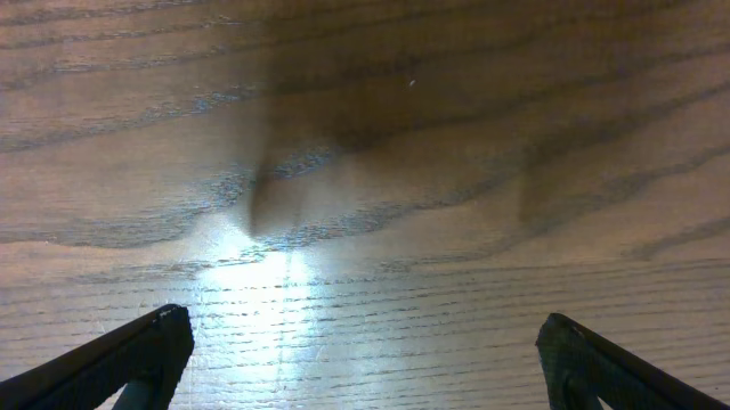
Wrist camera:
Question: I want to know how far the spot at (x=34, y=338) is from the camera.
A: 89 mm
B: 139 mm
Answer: B

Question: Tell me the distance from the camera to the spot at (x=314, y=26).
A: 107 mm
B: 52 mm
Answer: A

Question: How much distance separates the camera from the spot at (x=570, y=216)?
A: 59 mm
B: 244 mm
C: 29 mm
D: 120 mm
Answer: D

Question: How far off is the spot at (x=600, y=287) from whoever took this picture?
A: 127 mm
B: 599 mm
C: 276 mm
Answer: A

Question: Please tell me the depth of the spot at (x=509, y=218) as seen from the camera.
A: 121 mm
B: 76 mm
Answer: A

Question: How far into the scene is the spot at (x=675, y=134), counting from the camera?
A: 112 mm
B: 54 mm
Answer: A

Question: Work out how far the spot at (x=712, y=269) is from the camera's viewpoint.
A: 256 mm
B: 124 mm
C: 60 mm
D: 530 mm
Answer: B

